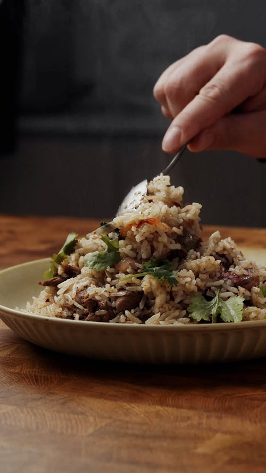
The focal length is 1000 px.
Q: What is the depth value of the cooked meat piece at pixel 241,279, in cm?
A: Close to 67.8 cm.
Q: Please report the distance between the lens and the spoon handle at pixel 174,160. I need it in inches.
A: About 34.9 in.
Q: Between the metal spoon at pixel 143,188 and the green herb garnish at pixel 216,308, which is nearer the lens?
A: Pretty sure it's the green herb garnish.
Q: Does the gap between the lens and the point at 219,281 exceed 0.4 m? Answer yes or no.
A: Yes
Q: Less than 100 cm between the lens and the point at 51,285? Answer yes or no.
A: Yes
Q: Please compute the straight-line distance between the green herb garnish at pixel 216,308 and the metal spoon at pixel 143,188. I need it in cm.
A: Estimated: 14.1 cm.
